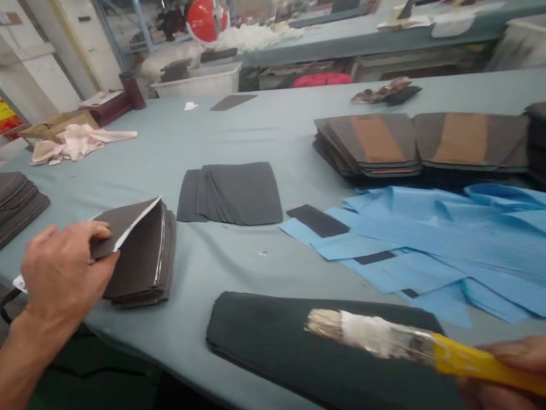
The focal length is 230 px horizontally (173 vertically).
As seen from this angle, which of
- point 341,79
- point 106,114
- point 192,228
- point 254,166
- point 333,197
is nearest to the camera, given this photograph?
point 192,228

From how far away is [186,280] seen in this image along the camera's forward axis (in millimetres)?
324

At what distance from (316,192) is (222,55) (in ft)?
7.75

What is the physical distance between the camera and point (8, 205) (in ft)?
1.09

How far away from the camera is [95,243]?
9.11 inches

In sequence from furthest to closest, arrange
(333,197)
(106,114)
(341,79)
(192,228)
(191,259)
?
(341,79) > (106,114) > (333,197) > (192,228) > (191,259)

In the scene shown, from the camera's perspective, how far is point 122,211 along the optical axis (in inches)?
13.20

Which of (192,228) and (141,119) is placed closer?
(192,228)

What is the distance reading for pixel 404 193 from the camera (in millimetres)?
462

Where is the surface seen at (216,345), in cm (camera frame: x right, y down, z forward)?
(-6.1, 20.7, 25.4)

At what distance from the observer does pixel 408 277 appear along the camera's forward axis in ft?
1.22

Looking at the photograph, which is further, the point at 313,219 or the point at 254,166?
the point at 254,166

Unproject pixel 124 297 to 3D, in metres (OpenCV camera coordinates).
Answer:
(-0.186, 0.164, 0.260)

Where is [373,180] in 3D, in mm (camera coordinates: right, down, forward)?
(149, -52, 474)

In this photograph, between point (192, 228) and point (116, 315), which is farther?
point (192, 228)

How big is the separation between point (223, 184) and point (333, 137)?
0.26 metres

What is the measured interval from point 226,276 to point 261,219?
0.15 m

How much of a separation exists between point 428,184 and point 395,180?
0.04 metres

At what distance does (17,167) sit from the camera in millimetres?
599

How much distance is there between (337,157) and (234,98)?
73.5cm

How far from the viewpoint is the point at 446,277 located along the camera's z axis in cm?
37.6

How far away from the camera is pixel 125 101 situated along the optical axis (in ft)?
3.12

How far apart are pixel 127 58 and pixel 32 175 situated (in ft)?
13.29
